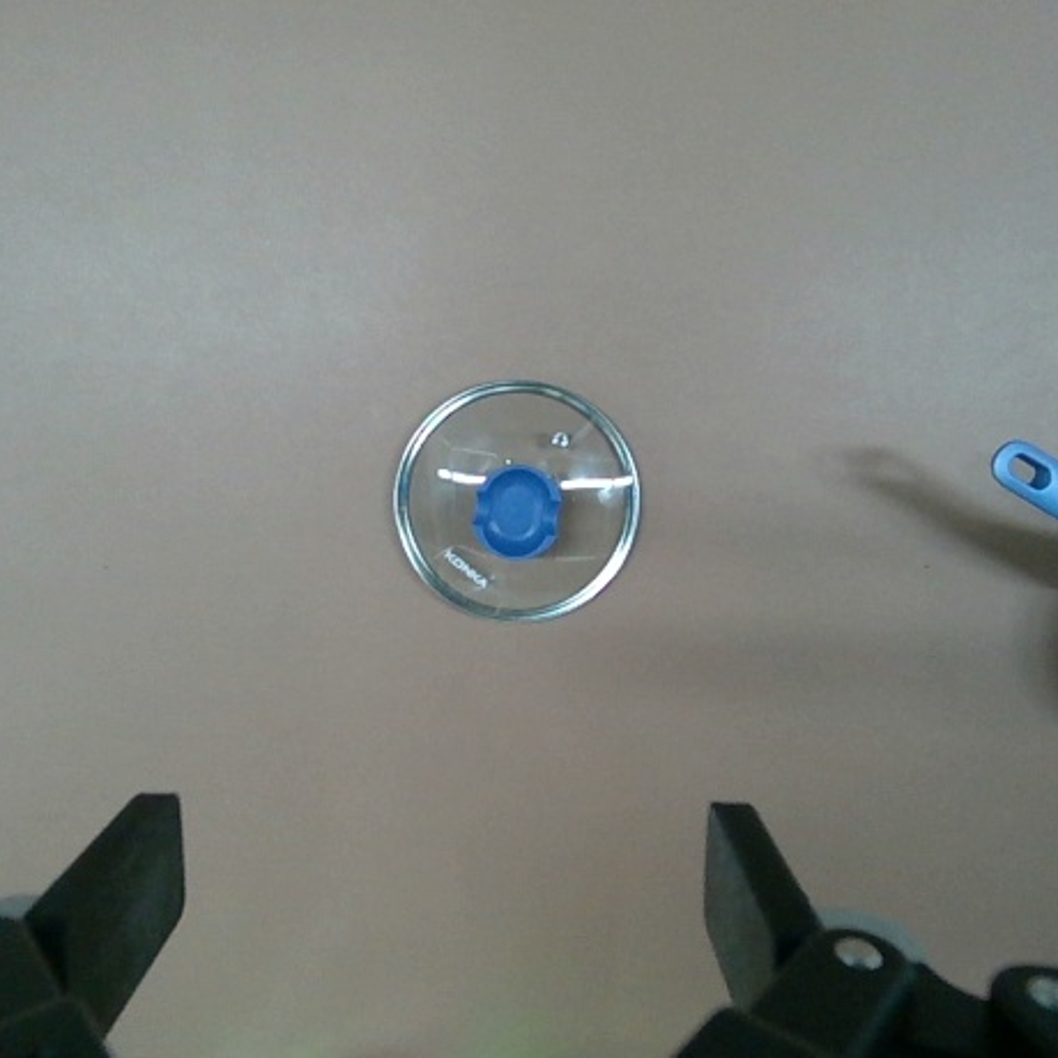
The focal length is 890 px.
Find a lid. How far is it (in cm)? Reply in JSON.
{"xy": [523, 502], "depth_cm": 57.9}
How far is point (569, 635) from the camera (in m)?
0.65
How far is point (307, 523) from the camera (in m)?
0.64
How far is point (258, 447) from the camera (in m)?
0.63
